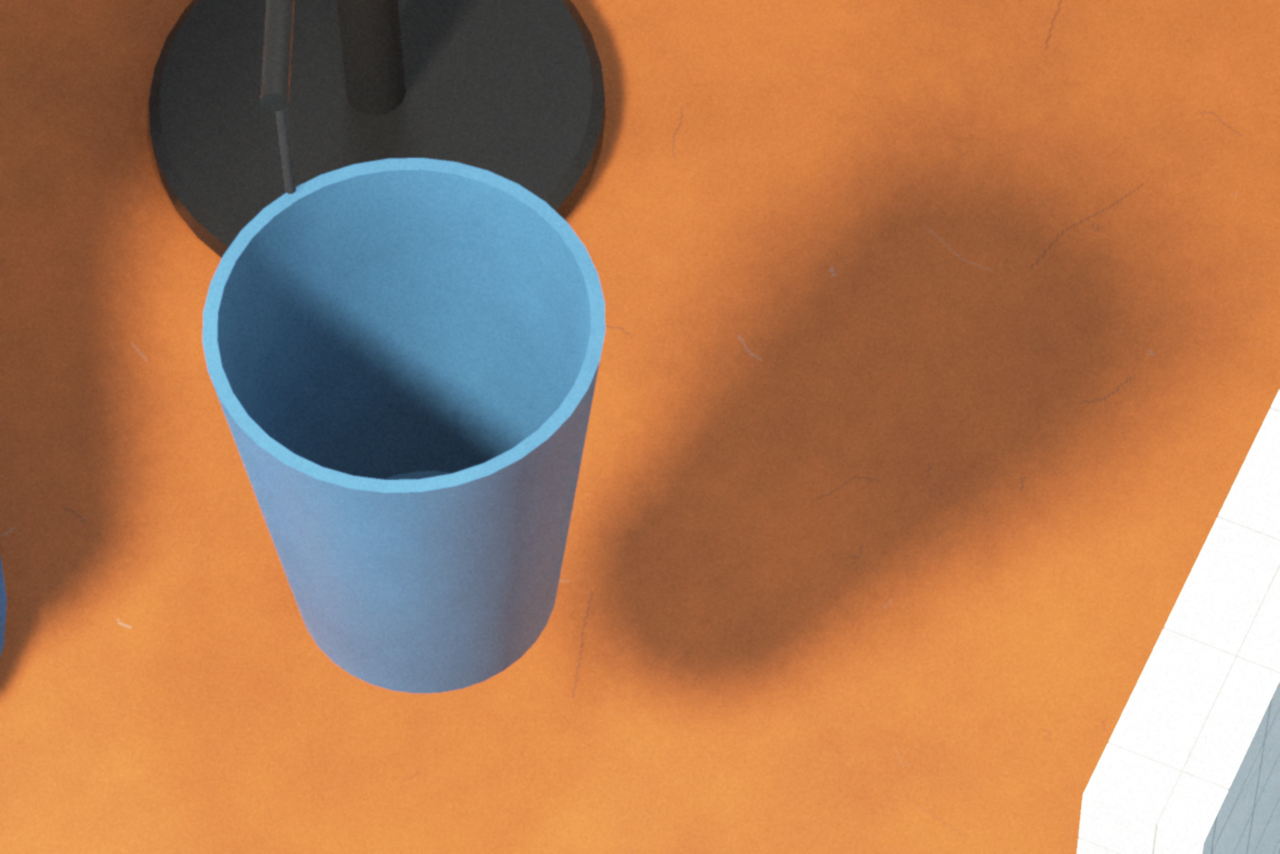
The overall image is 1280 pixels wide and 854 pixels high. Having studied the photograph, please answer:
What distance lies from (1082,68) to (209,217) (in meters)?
0.230

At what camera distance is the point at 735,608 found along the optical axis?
1.328 metres

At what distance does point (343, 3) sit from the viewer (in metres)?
1.358

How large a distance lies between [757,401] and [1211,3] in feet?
0.563

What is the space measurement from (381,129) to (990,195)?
0.512 feet

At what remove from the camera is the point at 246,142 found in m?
1.390

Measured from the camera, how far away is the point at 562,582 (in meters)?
1.333

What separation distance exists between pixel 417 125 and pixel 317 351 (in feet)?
0.794

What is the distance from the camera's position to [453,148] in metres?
1.388

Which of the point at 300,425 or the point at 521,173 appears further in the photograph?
the point at 521,173

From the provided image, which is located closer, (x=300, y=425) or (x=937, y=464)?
(x=300, y=425)

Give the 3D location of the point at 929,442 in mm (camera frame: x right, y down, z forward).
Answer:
(72, 4, 1354)

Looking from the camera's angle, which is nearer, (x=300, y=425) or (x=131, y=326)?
(x=300, y=425)

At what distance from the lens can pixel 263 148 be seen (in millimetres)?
1389

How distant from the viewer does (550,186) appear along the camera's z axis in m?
1.381

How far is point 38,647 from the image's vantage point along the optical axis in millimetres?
1326

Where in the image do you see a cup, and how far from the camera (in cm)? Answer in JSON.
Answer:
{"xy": [408, 382], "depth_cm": 117.8}

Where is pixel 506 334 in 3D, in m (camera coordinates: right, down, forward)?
(-0.028, -0.020, 1.157)
